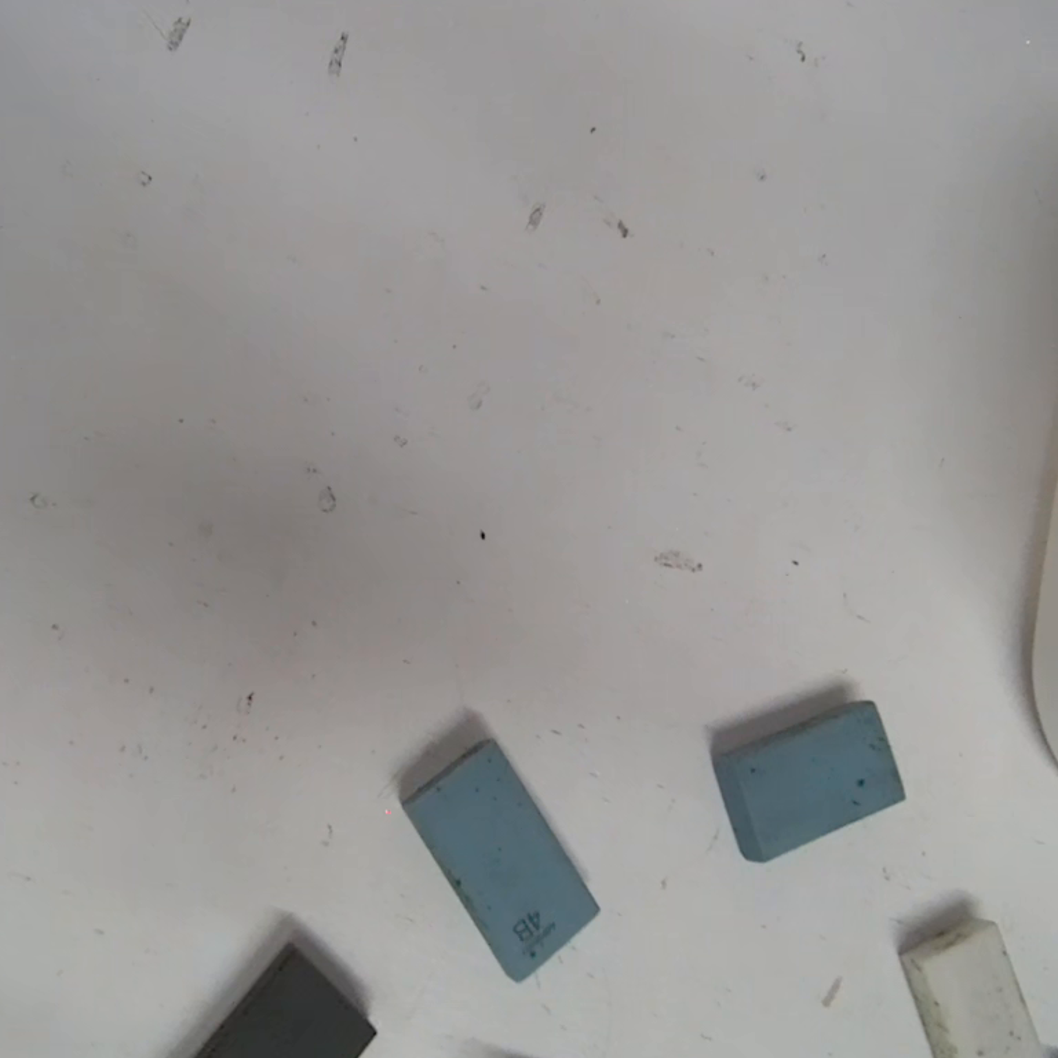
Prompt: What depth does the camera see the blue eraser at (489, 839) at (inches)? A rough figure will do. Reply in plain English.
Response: The distance between the lens and the blue eraser at (489, 839) is 8 inches.

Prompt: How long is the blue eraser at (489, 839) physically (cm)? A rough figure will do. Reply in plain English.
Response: From one end to the other, the blue eraser at (489, 839) is roughly 5 centimeters.

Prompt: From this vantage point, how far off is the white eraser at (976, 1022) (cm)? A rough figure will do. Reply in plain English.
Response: From the viewpoint of this photo, the white eraser at (976, 1022) is 23 centimeters away.

